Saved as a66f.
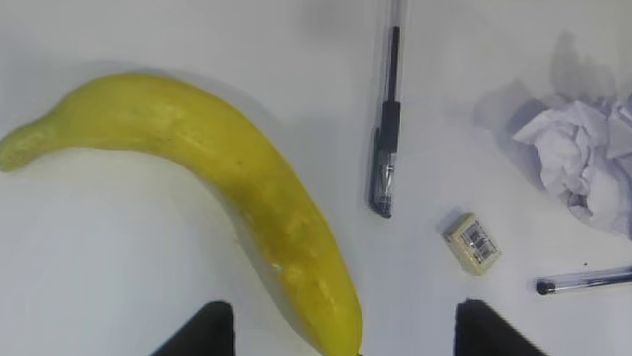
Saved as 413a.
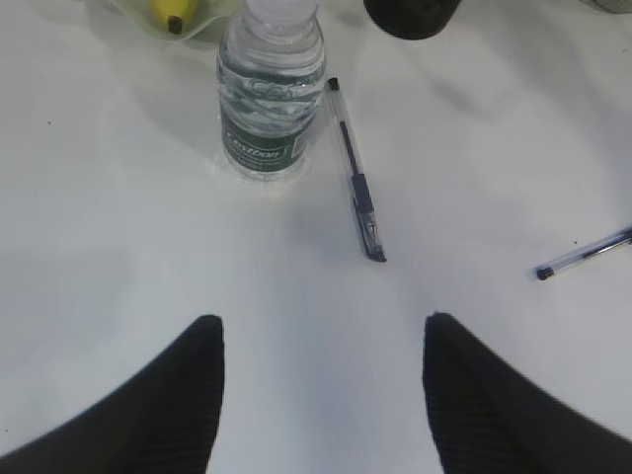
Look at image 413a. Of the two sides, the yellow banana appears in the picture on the left.
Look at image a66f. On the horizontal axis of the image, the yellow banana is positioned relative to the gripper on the left.
